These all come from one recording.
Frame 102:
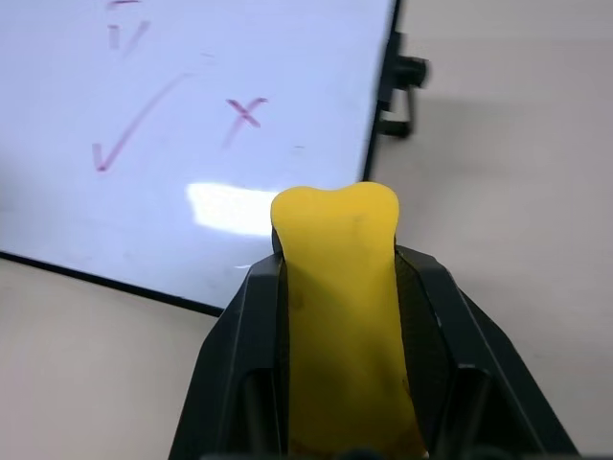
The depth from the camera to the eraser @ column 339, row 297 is 8.9cm.
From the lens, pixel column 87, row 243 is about 20.0cm away.
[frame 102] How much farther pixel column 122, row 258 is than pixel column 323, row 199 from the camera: 9.6cm.
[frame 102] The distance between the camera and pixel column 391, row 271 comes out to 9.1cm.
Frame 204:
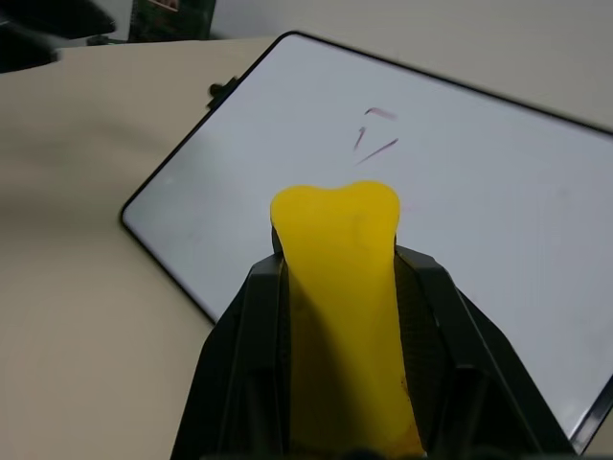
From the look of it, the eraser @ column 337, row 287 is 9.0cm from the camera.
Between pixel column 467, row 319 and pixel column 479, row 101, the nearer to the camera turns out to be pixel column 467, row 319.
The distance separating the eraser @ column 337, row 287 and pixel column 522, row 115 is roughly 17.6cm.
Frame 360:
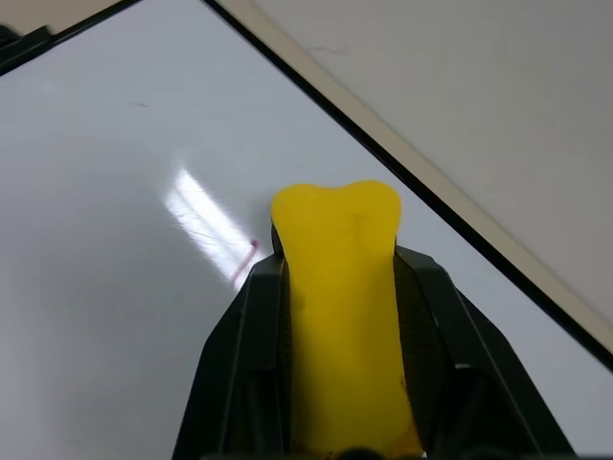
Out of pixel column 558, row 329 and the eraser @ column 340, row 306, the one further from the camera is pixel column 558, row 329.
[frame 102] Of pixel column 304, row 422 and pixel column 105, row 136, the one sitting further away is pixel column 105, row 136.
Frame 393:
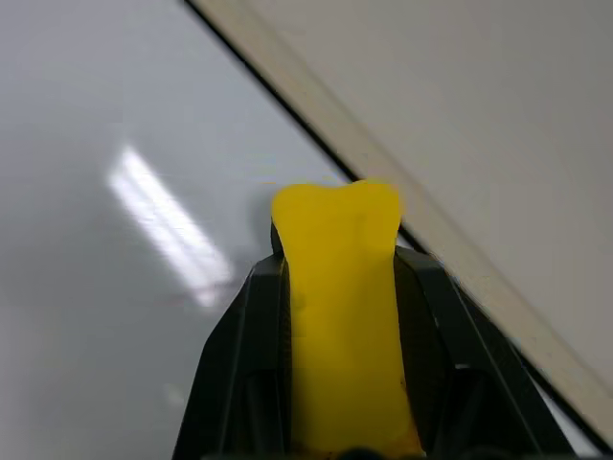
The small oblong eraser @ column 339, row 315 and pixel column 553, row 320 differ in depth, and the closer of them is the small oblong eraser @ column 339, row 315.
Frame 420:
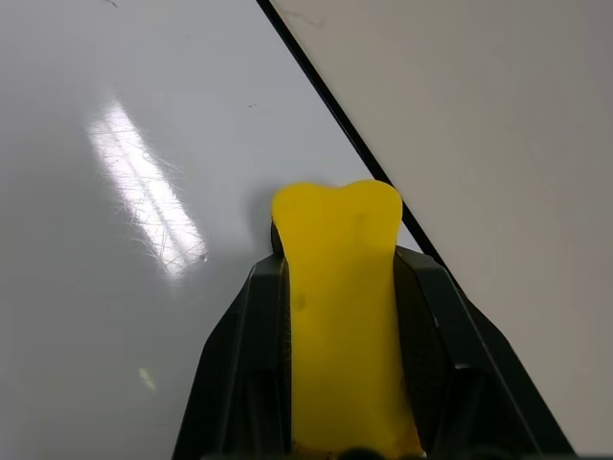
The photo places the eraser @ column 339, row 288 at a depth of 8.9cm.
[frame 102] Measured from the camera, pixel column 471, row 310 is 6.9cm away.
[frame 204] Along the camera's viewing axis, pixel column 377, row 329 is 8.7cm out.
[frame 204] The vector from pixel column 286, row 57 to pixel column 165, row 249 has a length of 16.5cm.
